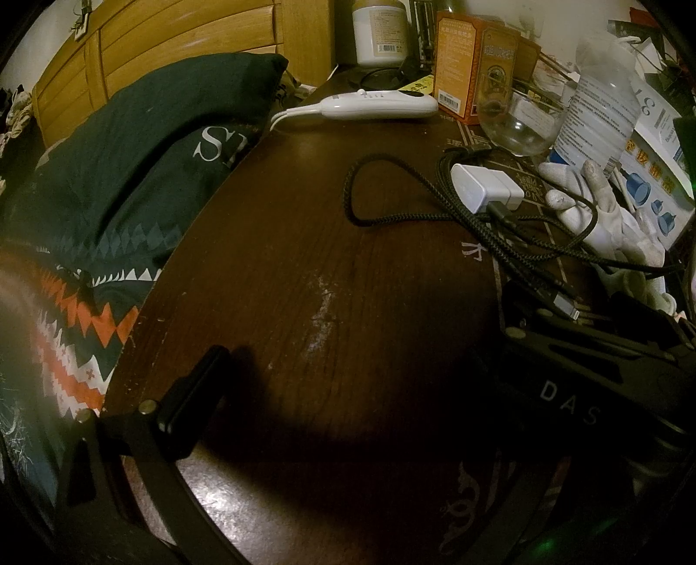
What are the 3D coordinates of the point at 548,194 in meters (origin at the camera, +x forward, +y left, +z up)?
(0.174, -0.182, 0.071)

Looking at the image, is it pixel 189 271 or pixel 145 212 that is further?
pixel 145 212

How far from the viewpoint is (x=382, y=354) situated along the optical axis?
0.452 ft

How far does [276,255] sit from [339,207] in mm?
62

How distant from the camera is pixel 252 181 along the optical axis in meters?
0.232

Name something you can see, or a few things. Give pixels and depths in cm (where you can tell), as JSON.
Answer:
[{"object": "glass", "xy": [518, 122]}, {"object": "white handset", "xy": [370, 107], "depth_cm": 26.7}, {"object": "dark wooden table", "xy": [348, 270], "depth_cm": 16.9}, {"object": "patterned bedspread", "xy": [78, 313]}, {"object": "wooden headboard", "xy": [174, 44]}, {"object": "dark green garment", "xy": [144, 144], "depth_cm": 25.0}]

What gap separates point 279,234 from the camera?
19.0 cm

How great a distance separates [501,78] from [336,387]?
38.0cm

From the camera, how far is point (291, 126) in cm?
29.5

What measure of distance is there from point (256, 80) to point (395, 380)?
15.39 inches

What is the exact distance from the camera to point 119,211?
258mm

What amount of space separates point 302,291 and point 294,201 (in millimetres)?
87

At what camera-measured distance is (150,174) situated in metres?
0.258

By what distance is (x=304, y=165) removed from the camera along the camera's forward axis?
23.8 cm

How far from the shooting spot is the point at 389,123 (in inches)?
11.18

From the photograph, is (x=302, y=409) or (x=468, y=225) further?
(x=468, y=225)

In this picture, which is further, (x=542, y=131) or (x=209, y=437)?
(x=542, y=131)

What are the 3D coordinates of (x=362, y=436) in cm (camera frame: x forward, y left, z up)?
(11.4, -1.0, -8.0)
